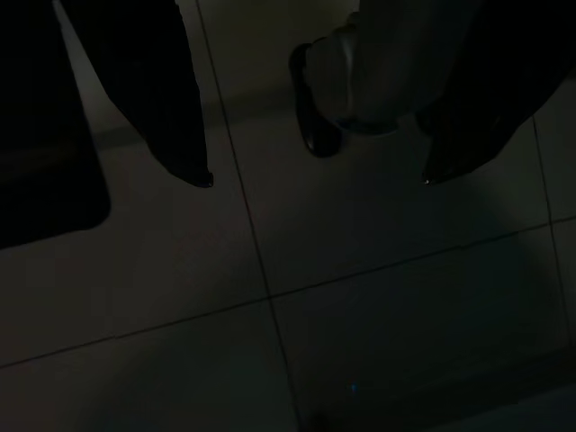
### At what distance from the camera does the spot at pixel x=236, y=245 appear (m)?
0.669 meters from the camera.

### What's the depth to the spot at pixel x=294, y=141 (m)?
Its depth is about 0.651 meters.

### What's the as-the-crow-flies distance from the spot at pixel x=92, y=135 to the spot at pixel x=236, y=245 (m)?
Looks like 0.321 meters.

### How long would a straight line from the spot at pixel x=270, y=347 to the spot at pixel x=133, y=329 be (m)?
I get 0.267 meters.

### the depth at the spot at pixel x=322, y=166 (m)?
Roughly 0.661 meters.

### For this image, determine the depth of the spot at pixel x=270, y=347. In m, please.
It's 0.702 meters away.

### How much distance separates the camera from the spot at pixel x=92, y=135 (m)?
Roughly 0.628 meters from the viewpoint.

